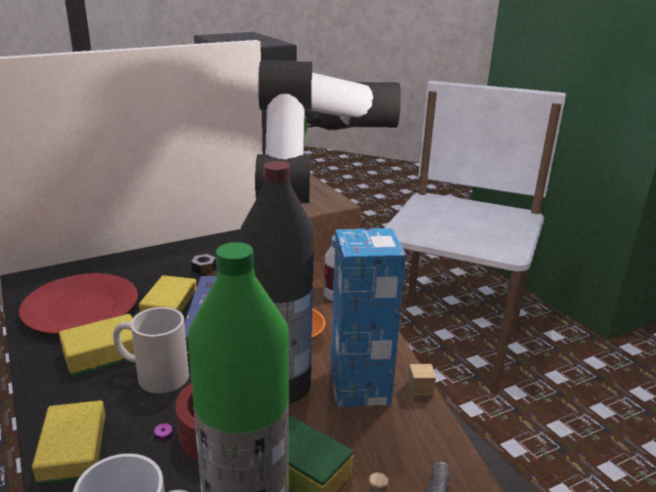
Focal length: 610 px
the plate @ x=77, y=302 camera distance (meters) ... 0.990
the bottle @ x=285, y=266 distance to camera (meters) ... 0.699
camera depth of the sponge @ x=95, y=346 (meters) ... 0.827
